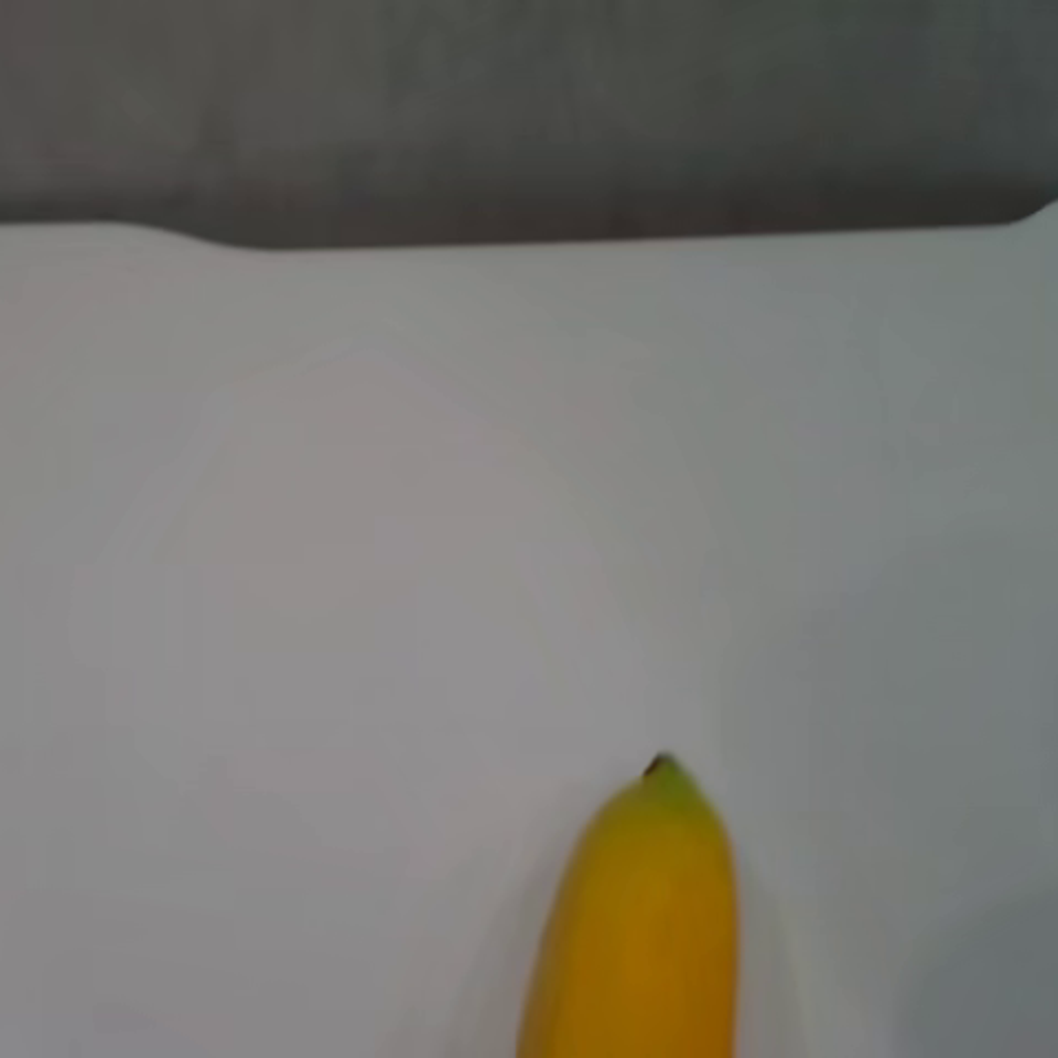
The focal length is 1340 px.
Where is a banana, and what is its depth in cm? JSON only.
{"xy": [635, 964], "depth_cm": 23.5}
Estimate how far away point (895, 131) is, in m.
0.56
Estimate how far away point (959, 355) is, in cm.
46.9
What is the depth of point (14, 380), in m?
0.40
